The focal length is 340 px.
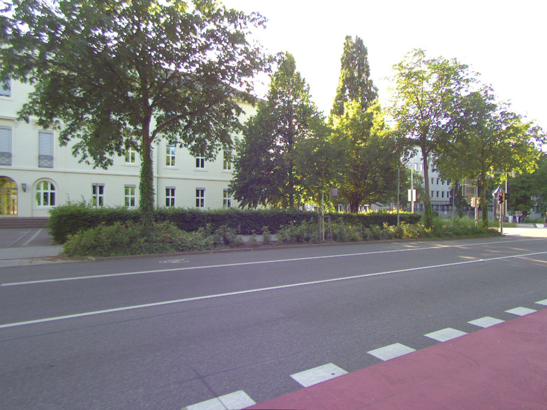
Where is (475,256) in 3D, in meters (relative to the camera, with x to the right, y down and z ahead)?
(6.44, 1.57, 10.87)

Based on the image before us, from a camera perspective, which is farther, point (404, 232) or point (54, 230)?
point (404, 232)

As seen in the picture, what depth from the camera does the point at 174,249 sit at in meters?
12.0

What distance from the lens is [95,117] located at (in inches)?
406

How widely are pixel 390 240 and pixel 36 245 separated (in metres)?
16.4

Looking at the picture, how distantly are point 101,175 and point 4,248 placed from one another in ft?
57.9

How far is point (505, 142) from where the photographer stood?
22.3 m

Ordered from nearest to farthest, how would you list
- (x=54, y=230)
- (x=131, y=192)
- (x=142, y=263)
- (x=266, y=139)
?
(x=142, y=263) → (x=54, y=230) → (x=266, y=139) → (x=131, y=192)

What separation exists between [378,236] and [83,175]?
24.8 m

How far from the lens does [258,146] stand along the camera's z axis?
25.2 metres

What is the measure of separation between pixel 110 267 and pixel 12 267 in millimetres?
2581

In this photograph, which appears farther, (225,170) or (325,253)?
(225,170)

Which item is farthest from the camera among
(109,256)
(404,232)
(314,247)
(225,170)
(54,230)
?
(225,170)

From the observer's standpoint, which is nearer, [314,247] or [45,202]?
[314,247]

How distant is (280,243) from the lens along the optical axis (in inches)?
577

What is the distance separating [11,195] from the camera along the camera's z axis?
26432 mm

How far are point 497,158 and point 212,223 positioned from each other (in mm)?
18093

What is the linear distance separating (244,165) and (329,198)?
7.56 meters

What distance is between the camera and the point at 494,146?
71.2ft

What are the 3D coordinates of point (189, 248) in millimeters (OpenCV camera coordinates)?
(-3083, 1557, 12335)

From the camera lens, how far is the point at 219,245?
13567mm

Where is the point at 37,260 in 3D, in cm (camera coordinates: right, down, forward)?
(-715, 162, 1003)

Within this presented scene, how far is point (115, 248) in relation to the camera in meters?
11.3
